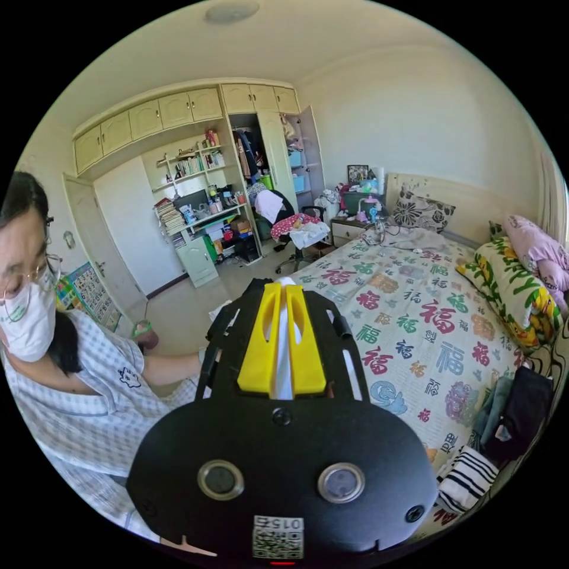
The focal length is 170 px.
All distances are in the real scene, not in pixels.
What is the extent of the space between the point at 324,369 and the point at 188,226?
227.5cm

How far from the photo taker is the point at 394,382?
0.453 metres

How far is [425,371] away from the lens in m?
0.439

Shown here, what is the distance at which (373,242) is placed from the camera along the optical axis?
4.400ft

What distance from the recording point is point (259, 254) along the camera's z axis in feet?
8.231

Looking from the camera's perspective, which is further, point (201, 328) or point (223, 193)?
point (223, 193)

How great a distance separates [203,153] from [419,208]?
9.323 ft

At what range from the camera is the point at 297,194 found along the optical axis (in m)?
2.594

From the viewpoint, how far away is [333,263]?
3.883ft

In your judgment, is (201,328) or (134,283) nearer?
(201,328)

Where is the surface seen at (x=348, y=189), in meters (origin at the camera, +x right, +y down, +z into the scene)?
(0.782, -1.260, 1.797)

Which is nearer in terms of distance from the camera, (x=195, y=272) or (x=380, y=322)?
(x=380, y=322)

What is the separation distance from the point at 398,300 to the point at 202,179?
278.9cm

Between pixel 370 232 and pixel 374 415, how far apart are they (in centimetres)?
180.1

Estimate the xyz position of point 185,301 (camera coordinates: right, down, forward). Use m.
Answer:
(-1.362, 0.161, 2.043)

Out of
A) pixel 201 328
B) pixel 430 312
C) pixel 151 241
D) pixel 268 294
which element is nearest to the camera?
pixel 268 294

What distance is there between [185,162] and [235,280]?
1877 mm

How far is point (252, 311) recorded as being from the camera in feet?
0.308

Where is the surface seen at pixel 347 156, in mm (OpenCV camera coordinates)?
(841, -1827, 1782)

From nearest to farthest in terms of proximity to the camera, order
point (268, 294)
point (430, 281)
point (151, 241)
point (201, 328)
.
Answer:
point (268, 294) < point (430, 281) < point (201, 328) < point (151, 241)

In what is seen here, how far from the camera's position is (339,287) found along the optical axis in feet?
3.061

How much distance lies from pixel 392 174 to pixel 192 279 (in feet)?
9.552

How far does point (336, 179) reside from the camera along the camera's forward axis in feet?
6.944
